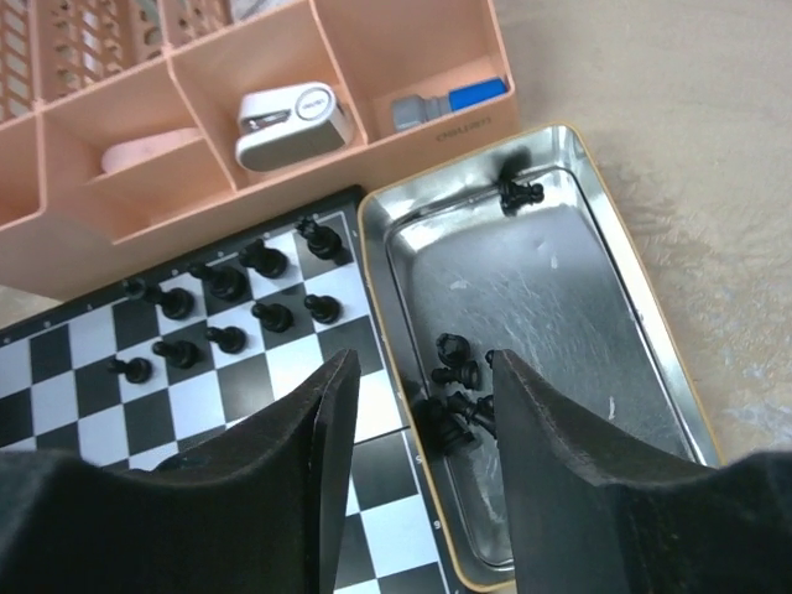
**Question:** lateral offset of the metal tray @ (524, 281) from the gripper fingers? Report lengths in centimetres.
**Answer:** right 5.2 cm

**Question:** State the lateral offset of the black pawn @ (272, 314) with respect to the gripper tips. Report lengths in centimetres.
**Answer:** left 8.5 cm

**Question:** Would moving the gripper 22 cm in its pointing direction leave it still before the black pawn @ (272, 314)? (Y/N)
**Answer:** N

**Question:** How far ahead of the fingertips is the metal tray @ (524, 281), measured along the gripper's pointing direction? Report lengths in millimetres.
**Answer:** 109 mm

